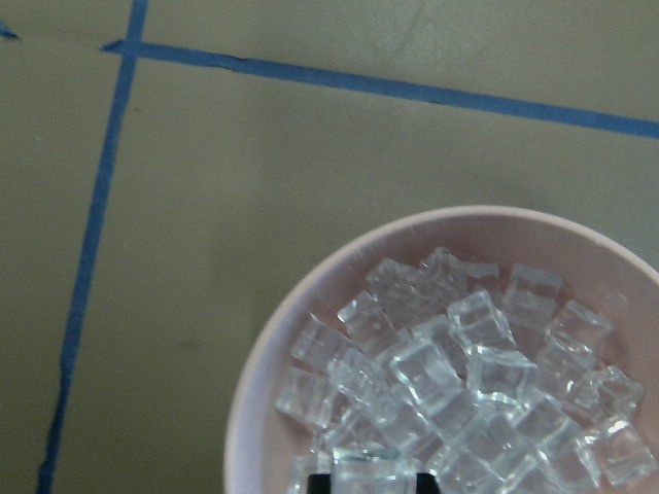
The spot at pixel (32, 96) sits 0.30m from the camera.
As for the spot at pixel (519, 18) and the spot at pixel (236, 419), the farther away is the spot at pixel (519, 18).
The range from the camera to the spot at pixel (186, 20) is 0.30m.
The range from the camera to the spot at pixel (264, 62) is 0.30m.
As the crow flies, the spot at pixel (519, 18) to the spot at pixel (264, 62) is 0.16m.
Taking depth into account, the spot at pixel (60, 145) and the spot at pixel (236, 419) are 0.21m apart.
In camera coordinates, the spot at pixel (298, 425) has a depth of 0.24m.
